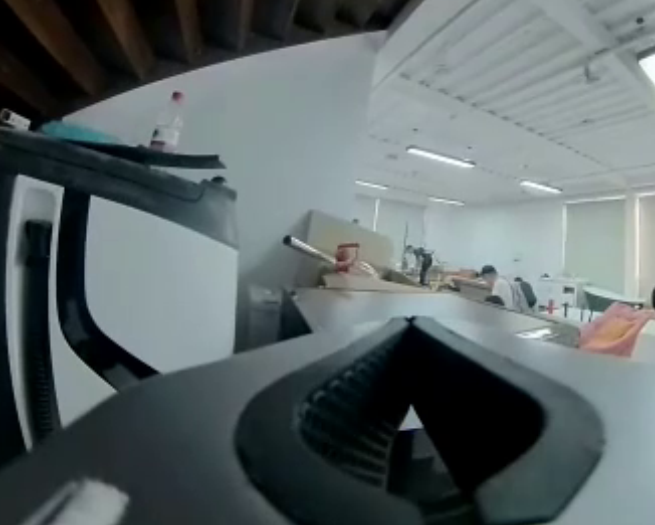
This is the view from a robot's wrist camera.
Is the spot at pixel [483, 35] at less than 3.6 metres from the camera? True or false?
=> True
Is the spot at pixel [418, 208] at less than 8.2 metres from the camera? True or false?
=> True
Is the spot at pixel [392, 204] at less than 10 metres from the camera? True or false?
=> True
Is the spot at pixel [447, 218] at less than 2 metres from the camera? True or false?
=> False
Is the spot at pixel [535, 272] at less than 9 metres from the camera? True or false?
=> True
Is the spot at pixel [653, 121] at less than 0.8 metres from the camera? True or false?
=> False
Give me the range from the camera to the spot at pixel [537, 212]. I need it in m.
=> 3.99 metres
